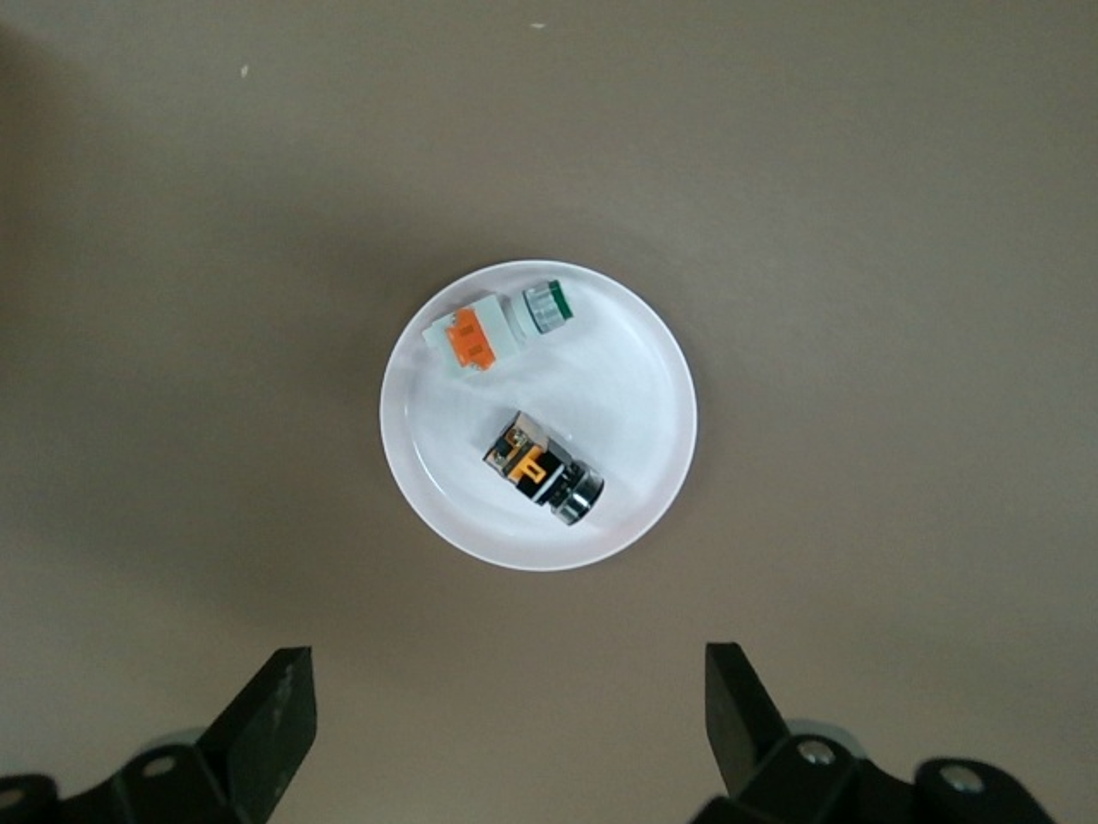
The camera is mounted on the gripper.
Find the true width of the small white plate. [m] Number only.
0.186
